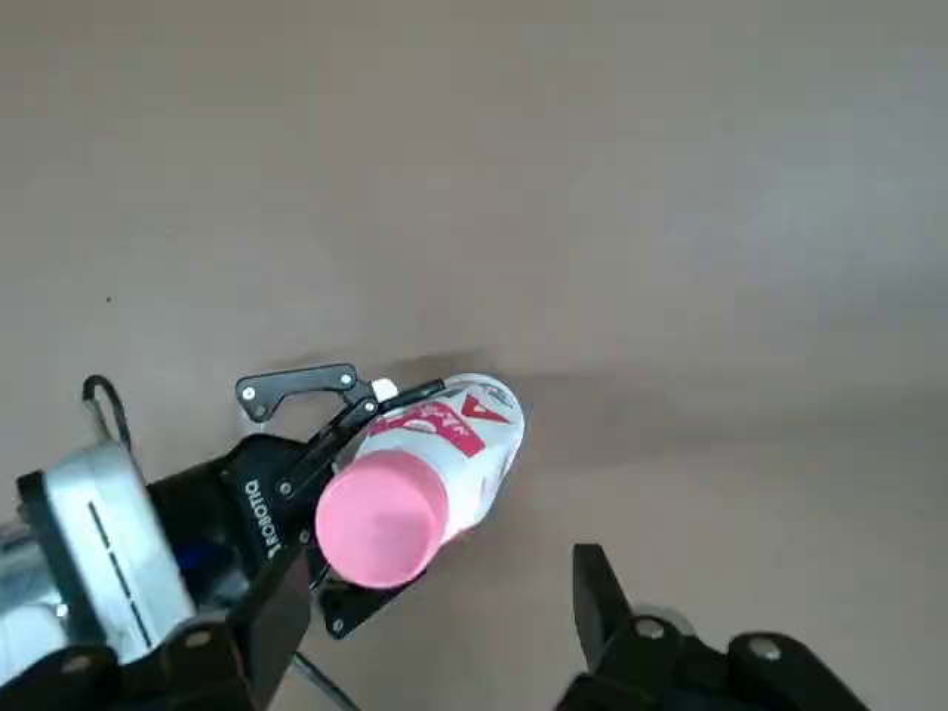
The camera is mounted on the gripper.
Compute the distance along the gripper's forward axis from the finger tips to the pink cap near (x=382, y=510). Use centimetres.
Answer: 1.1 cm
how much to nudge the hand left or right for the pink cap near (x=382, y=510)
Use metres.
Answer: left 0.018 m
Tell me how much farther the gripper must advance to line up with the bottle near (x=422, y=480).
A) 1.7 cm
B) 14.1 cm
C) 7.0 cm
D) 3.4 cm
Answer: A
